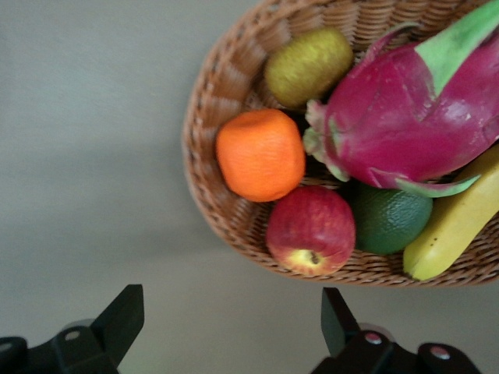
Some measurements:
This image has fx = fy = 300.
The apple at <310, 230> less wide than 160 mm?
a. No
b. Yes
b
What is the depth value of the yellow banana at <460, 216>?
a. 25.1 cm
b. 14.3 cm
a
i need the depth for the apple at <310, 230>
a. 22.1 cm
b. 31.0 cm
a
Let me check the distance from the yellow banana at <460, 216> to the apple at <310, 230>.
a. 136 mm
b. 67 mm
a
